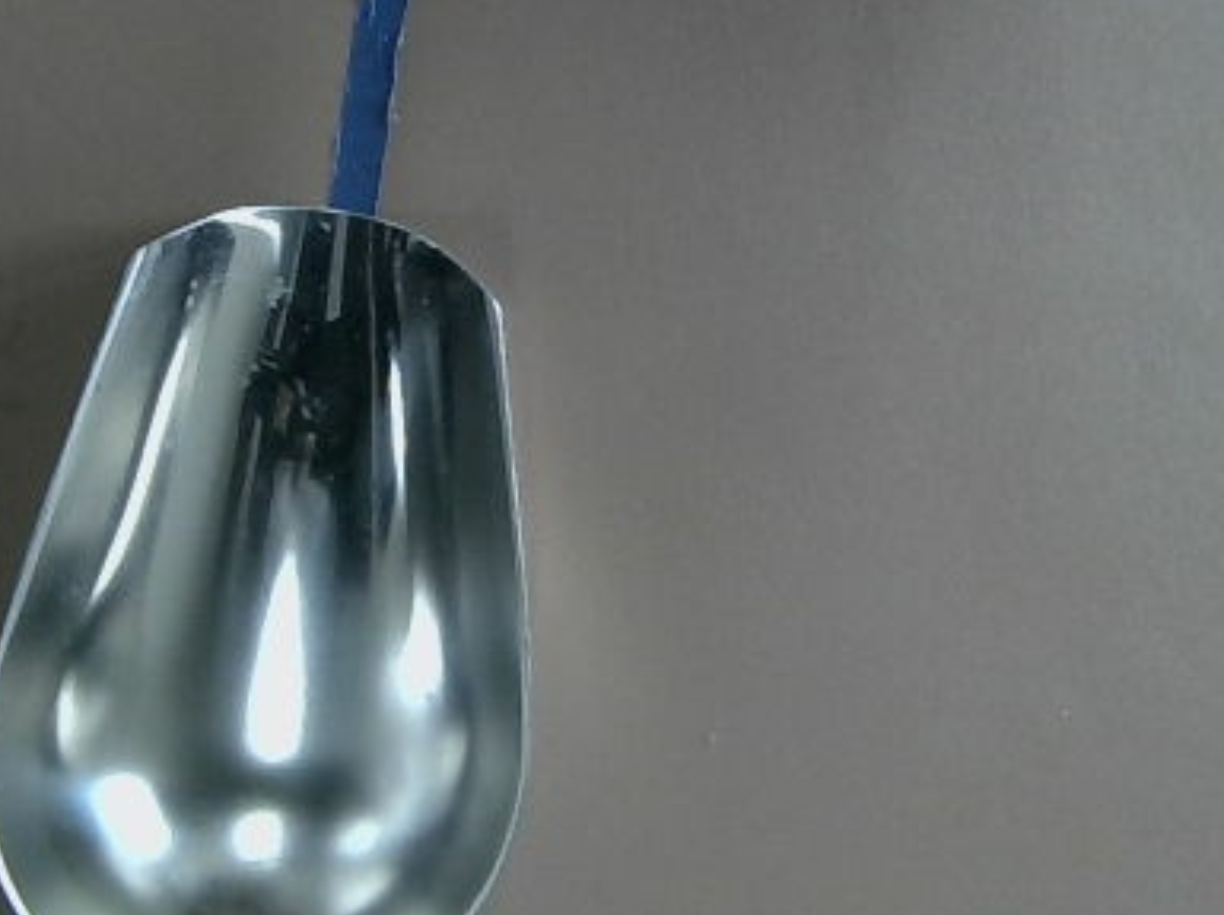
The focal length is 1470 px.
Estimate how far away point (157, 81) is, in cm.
29.8
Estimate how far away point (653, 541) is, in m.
0.305
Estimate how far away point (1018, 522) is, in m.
0.306
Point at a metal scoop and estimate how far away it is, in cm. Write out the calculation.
Location: (252, 722)
Endpoints: (4, 632), (522, 632)
Size in pixels = 522 − 4 = 518 px
Actual size ≈ 9.5 cm
Depth = focal length × actual size ÷ size in pixels = 1470 × 9.5 ÷ 518 = 27.0 cm
